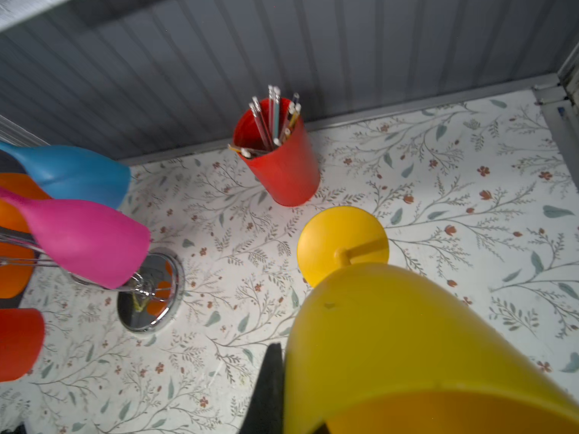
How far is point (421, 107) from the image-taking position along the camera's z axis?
48.9 centimetres

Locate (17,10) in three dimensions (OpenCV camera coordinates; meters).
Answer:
(-0.300, -0.214, 0.272)

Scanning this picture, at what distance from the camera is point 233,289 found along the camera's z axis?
0.463 metres

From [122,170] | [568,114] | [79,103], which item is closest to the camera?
[122,170]

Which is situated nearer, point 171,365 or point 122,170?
point 122,170

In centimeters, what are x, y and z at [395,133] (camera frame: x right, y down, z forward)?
(19.7, -14.7, 48.0)

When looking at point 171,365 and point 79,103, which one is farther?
point 79,103

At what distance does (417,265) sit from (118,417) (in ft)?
1.803

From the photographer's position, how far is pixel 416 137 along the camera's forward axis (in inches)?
18.27

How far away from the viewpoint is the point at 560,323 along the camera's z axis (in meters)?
0.316

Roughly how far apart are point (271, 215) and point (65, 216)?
30.6 cm

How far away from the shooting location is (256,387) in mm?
73

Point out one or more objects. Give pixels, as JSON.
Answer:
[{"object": "wine glass rack", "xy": [150, 302]}]

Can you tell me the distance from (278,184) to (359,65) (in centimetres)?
25.4

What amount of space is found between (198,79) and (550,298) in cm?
63.9

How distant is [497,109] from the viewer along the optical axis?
17.21 inches

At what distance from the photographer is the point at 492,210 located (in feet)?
1.256

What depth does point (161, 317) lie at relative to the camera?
18.35 inches
